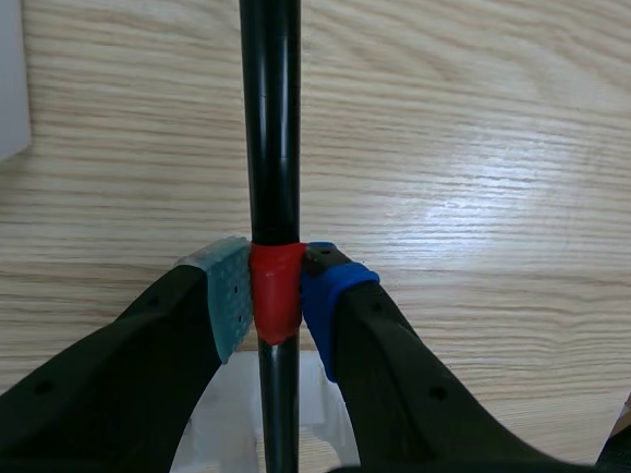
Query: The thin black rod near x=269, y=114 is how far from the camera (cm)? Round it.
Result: around 9cm
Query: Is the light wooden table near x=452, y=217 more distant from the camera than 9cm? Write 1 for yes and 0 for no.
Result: 1
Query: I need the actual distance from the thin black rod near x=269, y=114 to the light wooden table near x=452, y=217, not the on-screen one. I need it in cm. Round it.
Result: around 12cm
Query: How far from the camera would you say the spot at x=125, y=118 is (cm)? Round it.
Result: around 14cm
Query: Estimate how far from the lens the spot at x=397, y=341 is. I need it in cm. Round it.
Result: around 7cm
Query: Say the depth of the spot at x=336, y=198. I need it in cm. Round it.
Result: around 17cm
